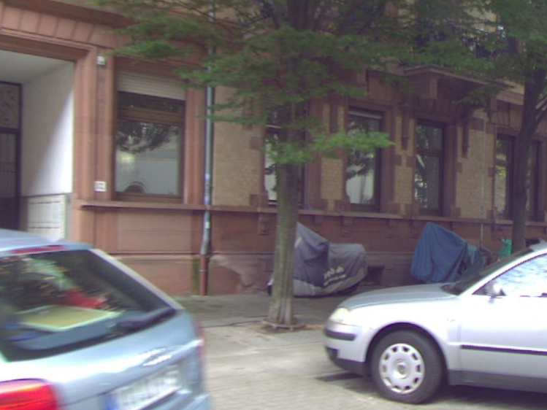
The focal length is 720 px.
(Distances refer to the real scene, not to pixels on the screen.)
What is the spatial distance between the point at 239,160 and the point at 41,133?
3520 mm

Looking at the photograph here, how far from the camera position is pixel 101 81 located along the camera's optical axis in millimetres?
11906

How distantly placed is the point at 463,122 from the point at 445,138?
0.55 m

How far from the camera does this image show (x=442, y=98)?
16.1 metres

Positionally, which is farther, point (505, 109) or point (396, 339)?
point (505, 109)

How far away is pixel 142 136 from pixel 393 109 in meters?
6.25

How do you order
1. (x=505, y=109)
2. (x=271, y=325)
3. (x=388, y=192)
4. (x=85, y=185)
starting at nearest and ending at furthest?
1. (x=271, y=325)
2. (x=85, y=185)
3. (x=388, y=192)
4. (x=505, y=109)

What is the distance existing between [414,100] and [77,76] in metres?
7.08

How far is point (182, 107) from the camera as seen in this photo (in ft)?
42.6

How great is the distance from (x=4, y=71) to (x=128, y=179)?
189 inches

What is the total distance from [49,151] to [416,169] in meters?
7.44

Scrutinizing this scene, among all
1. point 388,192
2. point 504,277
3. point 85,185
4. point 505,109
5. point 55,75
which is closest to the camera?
point 504,277

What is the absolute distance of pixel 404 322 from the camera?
6.51 meters

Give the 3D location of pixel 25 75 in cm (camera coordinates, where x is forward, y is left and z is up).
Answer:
(1380, 444, 223)

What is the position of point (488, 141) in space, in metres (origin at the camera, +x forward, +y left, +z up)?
(17.27, -5.23, 1.49)

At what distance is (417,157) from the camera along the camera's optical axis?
15686 millimetres

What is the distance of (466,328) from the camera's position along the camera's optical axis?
19.4ft

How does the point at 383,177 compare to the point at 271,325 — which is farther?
the point at 383,177

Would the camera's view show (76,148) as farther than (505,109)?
No

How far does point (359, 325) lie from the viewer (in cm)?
628

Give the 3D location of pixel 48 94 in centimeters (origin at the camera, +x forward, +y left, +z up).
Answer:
(1316, 385, 182)

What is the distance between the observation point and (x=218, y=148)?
12917mm

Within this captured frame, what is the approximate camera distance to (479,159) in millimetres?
16889
